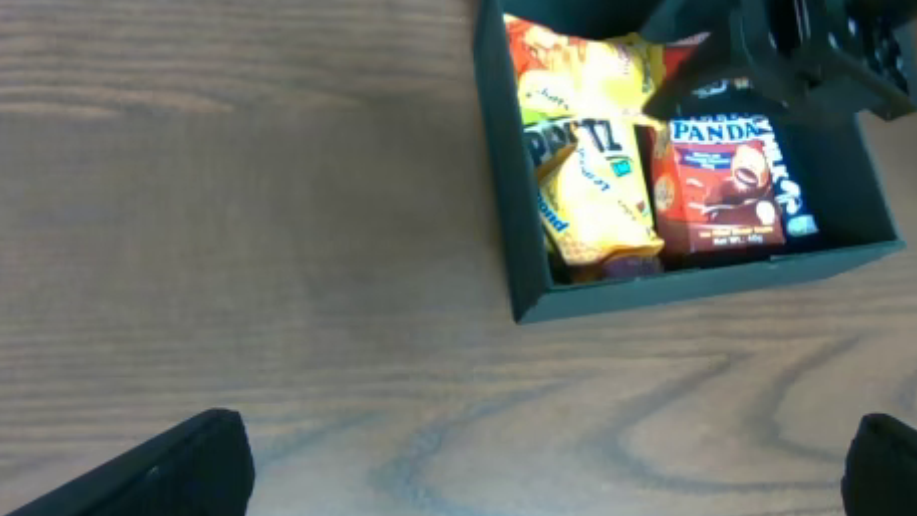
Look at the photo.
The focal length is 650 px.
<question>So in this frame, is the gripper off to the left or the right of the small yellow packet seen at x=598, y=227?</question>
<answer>left</answer>
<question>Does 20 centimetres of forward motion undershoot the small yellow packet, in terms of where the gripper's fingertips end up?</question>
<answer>Yes.</answer>
